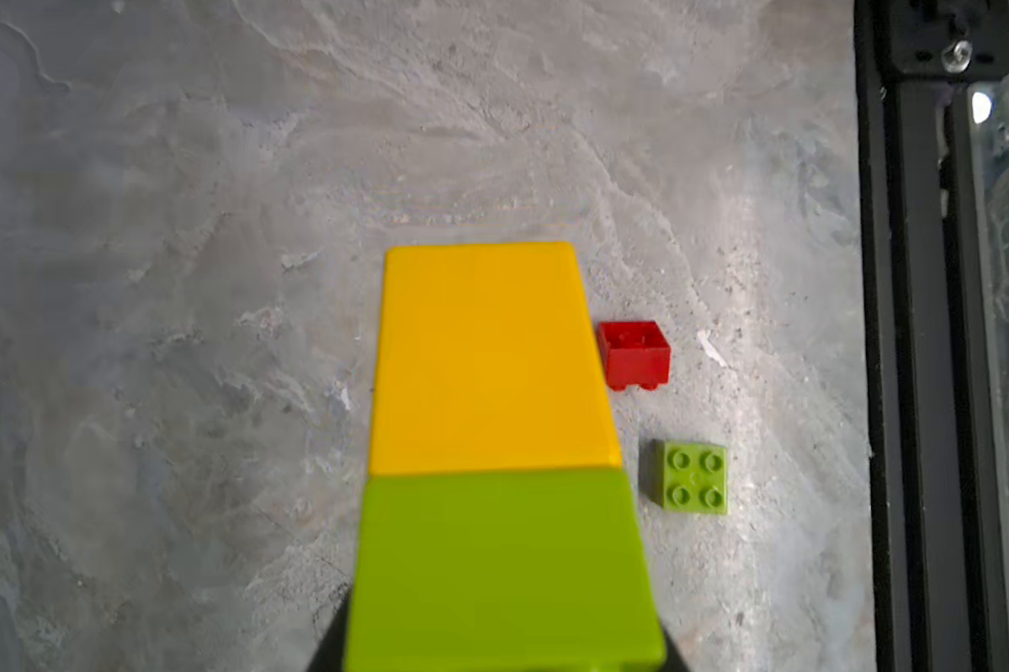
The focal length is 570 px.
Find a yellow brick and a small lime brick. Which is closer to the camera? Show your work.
Yellow brick: at (492, 389), depth ≈ 7.6 cm
Small lime brick: at (694, 463), depth ≈ 28.9 cm
Depths: 7.6 < 28.9
Closer: yellow brick
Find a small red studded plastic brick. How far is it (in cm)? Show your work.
Pixel: (632, 344)
Opposite edges: (633, 322), (634, 384)
Apparent span = sqrt((634 - 633)^2 + (384 - 322)^2) = 62 px
Real span ≈ 3.2 cm
Depth = focal length * real span / apparent span = 570 * 3.2 / 62 = 29.4 cm
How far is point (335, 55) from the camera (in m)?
0.347
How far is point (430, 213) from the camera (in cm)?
33.0
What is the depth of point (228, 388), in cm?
31.9
